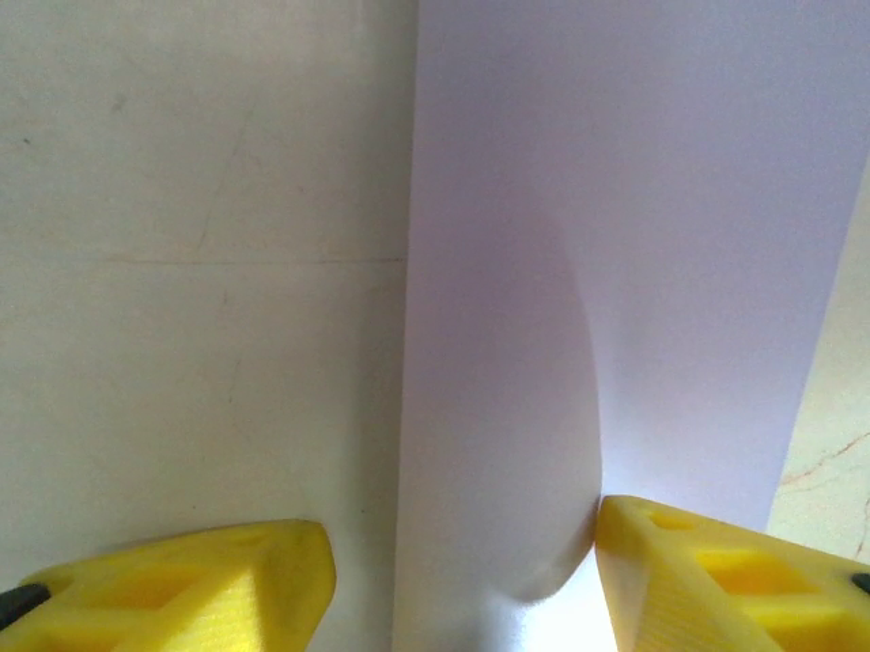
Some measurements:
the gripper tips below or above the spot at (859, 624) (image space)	above
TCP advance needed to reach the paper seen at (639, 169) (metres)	0.017
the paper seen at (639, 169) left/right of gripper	right
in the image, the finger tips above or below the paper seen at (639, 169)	below
